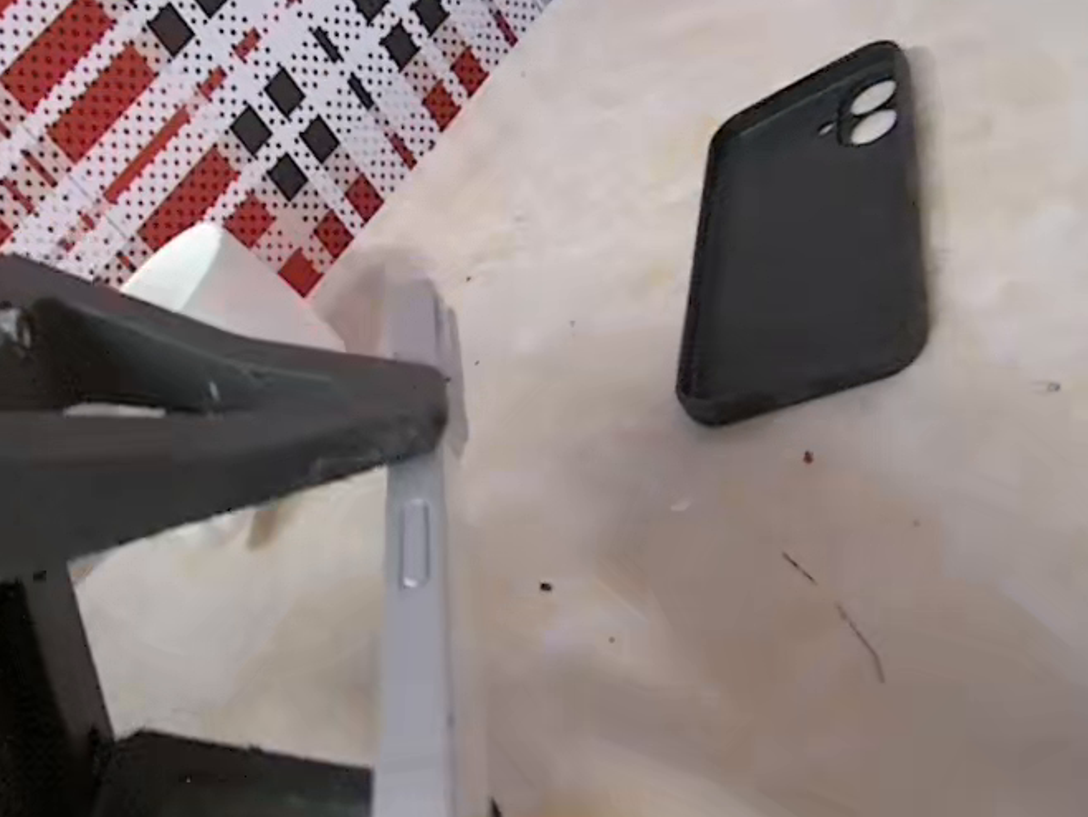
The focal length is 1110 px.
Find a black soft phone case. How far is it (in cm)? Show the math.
Pixel: (807, 247)
Edge pixels: (694, 240), (919, 225)
Apparent span = √((919 − 694)² + (240 − 225)²) = 225 px
Real span ≈ 7.8 cm
Distance from the camera = focal length × real span ÷ apparent span = 1110 × 7.8 ÷ 225 = 38.5 cm
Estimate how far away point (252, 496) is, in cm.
14.5
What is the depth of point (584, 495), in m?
0.358
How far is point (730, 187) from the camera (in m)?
0.414
